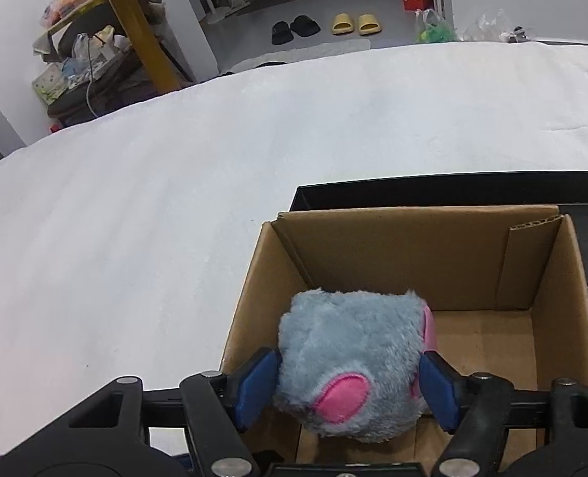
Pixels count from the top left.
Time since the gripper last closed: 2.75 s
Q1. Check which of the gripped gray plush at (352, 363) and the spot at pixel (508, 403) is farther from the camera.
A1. gripped gray plush at (352, 363)

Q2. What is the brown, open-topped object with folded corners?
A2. A cardboard box

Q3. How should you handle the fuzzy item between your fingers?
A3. Hold it with a gentle but steady grip, since it is soft and squeezes easily.

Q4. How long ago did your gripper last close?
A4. 2.75 seconds ago

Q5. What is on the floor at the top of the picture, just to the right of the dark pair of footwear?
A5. It is a pair of yellow slippers.

